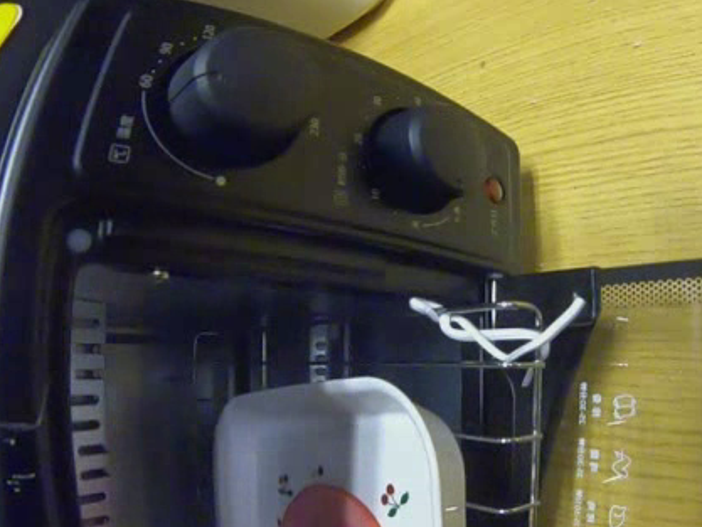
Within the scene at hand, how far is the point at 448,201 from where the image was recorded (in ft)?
0.540

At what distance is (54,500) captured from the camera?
91 mm

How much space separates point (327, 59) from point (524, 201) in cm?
12.1

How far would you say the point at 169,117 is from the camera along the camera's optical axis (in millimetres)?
121

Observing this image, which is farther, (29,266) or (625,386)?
(625,386)

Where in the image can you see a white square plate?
(329, 460)

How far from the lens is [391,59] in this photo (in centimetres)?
32.1

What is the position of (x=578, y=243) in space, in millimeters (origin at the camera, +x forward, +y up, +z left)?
(211, 12, -91)

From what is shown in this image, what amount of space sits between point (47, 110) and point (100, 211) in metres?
0.030

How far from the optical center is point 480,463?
161 mm

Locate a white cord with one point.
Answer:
(502, 340)

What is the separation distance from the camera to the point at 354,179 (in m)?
0.153

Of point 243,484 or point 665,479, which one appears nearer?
point 665,479

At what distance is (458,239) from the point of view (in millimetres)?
176

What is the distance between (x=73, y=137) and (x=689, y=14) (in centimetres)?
23.1

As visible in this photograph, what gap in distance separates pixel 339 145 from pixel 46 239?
82 millimetres

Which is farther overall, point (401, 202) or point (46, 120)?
point (401, 202)

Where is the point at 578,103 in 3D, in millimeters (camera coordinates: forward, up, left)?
(220, 85, -94)

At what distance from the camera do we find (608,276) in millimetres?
197

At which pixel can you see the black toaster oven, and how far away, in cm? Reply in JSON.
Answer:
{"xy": [305, 130], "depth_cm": 14.5}

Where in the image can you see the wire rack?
(507, 441)
